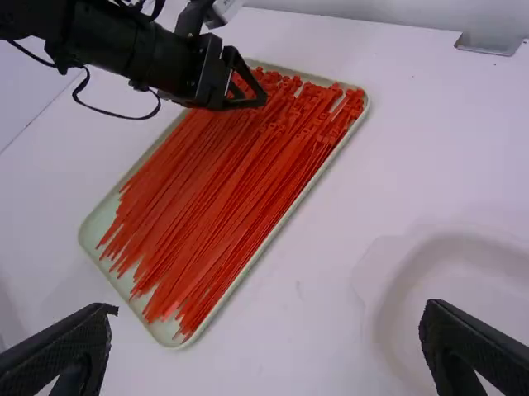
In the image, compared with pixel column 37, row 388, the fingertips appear higher.
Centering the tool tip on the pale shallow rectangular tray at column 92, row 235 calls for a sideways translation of 0.25 m to the left.
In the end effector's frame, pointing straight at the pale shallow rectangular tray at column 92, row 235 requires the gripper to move down.
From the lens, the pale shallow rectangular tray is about 0.45 m away.
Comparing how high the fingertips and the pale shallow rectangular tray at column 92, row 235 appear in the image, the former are lower.
